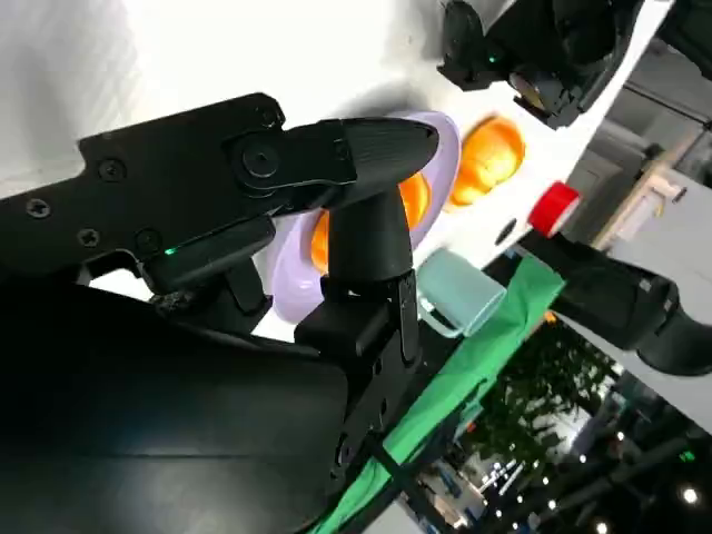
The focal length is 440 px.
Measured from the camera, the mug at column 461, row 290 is 53cm away.
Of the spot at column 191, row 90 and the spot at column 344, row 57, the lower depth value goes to the spot at column 191, row 90.
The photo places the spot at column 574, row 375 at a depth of 371cm.
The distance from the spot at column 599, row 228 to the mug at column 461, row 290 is 173cm.
